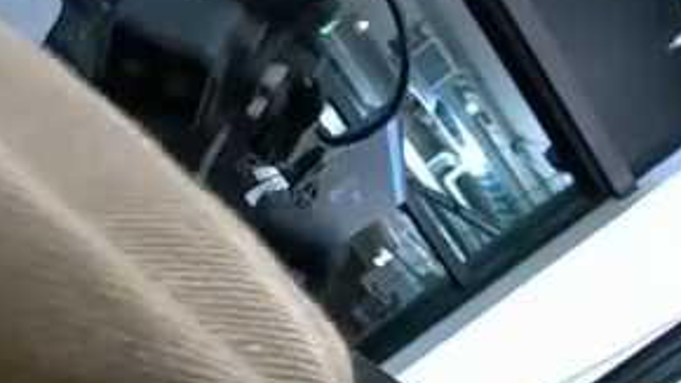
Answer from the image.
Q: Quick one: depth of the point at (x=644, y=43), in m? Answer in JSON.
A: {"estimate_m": 3.623}
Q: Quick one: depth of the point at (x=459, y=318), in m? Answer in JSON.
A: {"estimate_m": 3.740}
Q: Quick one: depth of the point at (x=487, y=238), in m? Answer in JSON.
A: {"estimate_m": 3.855}
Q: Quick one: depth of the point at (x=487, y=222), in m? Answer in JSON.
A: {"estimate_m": 3.846}
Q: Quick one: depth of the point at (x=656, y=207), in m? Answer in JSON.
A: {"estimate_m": 3.682}
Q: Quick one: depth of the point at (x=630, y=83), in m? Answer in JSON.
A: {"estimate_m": 3.647}
